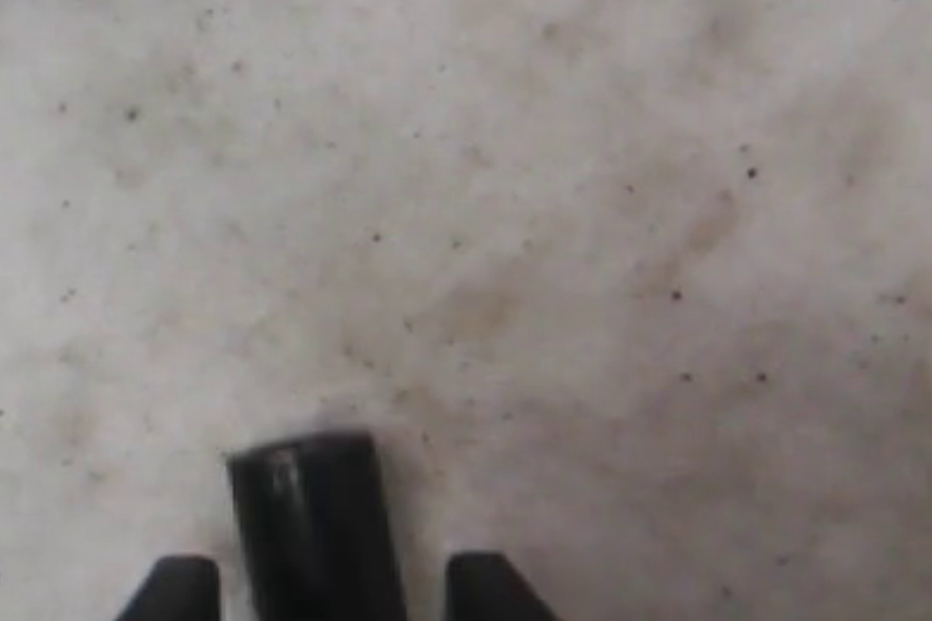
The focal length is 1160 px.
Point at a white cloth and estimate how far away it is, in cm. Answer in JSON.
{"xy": [286, 84], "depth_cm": 14.4}
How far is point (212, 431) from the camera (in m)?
0.147
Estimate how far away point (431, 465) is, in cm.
14.5
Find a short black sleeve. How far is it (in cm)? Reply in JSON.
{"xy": [324, 588], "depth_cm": 13.3}
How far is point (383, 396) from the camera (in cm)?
14.5
